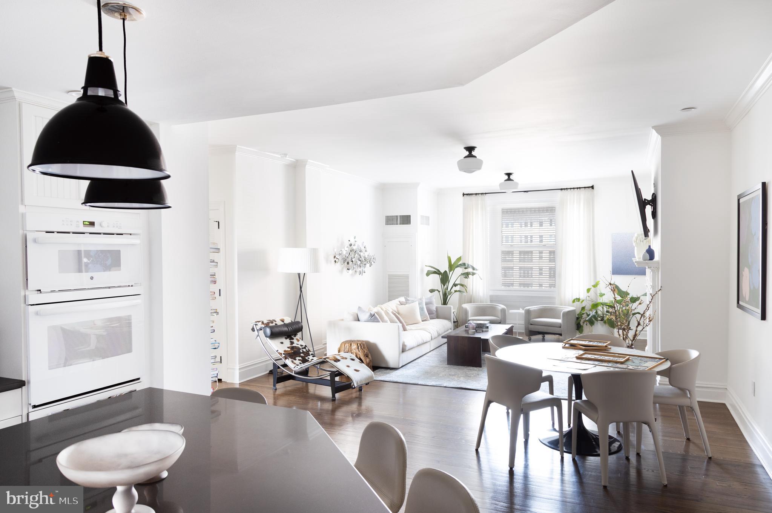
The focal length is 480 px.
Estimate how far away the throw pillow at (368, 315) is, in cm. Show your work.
Opposite edges: (358, 318), (380, 319)
True span ~ 30.3 cm
Span in the image = sqrt((380 - 358)**2 + (319 - 318)**2) = 22 px
Depth = focal length * true span / span in the image = 480 * 30.3 / 22 = 661.1 cm
